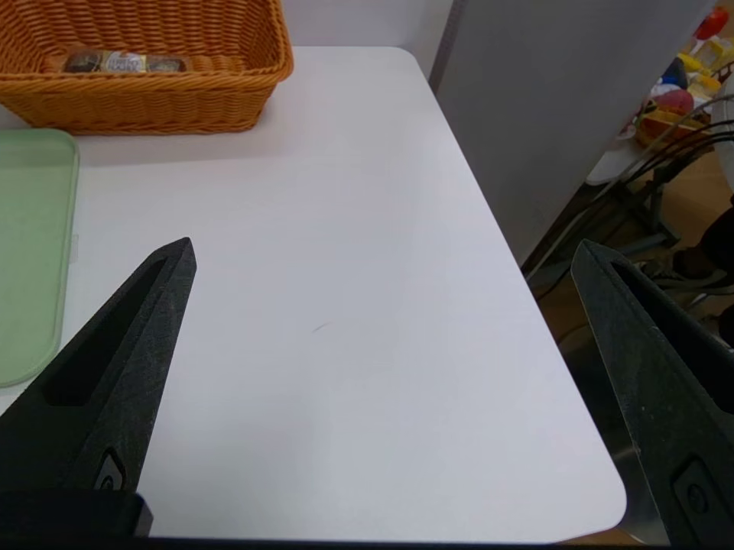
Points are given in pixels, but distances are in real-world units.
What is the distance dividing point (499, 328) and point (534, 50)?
2.030ft

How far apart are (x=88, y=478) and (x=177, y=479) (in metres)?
0.292

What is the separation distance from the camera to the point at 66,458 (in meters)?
0.062

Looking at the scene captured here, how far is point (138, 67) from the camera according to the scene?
470 mm

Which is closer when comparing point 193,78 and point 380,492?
point 380,492

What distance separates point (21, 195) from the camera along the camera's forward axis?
1.396 feet

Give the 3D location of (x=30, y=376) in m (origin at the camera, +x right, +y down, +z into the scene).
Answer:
(-0.242, 0.074, 0.342)

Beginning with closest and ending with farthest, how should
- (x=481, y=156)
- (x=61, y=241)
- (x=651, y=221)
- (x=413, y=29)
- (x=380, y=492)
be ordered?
(x=380, y=492), (x=61, y=241), (x=413, y=29), (x=481, y=156), (x=651, y=221)

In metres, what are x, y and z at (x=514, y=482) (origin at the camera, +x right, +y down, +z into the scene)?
(0.106, 0.150, 0.362)

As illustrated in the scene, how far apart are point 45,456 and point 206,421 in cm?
30.6

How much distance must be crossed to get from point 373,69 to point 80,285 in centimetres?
43.5

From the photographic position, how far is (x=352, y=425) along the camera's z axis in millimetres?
364

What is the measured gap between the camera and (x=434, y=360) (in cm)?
40.7

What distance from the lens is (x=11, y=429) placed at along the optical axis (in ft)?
0.211

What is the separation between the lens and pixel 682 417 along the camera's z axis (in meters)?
0.080

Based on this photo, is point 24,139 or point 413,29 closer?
point 24,139

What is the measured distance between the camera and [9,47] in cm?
47.0
